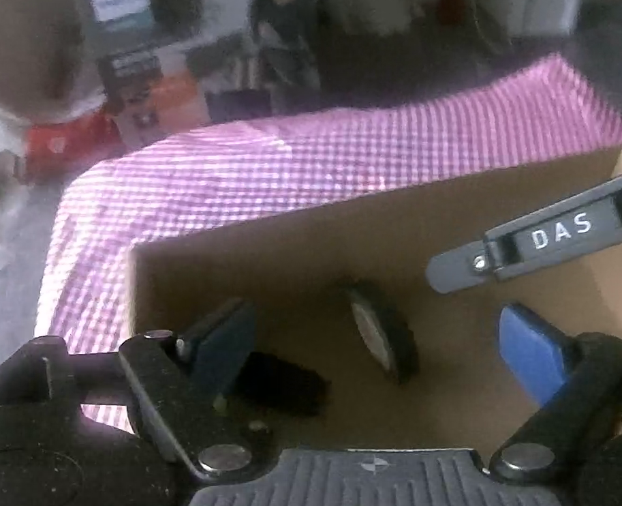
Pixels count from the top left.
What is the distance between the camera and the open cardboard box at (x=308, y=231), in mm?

I'd estimate 264 mm.

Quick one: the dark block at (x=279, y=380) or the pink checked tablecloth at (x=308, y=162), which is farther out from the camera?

The pink checked tablecloth.

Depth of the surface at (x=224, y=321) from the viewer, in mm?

The surface at (x=224, y=321) sits about 117 mm away.

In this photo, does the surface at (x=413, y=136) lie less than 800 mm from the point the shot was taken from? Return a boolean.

true

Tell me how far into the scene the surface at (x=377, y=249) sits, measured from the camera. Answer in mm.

Approximately 286 mm.

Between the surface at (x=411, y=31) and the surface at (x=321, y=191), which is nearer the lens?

Looks like the surface at (x=321, y=191).

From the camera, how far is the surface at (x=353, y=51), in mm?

Somewhere near 1327 mm.

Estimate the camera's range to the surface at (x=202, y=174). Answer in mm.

The depth is 421 mm.

